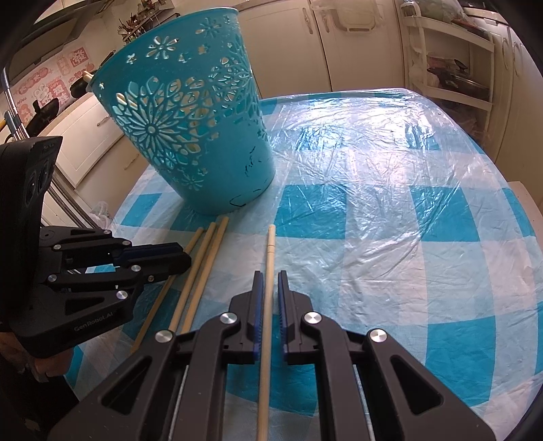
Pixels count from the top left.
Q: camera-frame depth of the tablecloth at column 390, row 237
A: Measured from the camera, the tablecloth at column 390, row 237 is 0.125 metres away.
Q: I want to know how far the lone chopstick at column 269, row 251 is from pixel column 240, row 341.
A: The distance of the lone chopstick at column 269, row 251 from pixel column 240, row 341 is about 0.077 metres.
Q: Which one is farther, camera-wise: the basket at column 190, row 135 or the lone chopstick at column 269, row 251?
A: Of the basket at column 190, row 135 and the lone chopstick at column 269, row 251, the more remote from the camera is the lone chopstick.
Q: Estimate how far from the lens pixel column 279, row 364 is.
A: The scene depth at pixel column 279, row 364 is 0.098 metres.
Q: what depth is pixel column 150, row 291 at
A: In this image, the depth of pixel column 150, row 291 is roughly 0.152 metres.
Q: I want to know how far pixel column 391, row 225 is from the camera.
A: The range from the camera to pixel column 391, row 225 is 0.130 metres.
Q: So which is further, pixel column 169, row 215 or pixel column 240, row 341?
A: Seen from the camera, of pixel column 169, row 215 and pixel column 240, row 341 the further one is pixel column 169, row 215.
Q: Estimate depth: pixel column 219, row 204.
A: In camera coordinates, pixel column 219, row 204 has a depth of 0.174 metres.
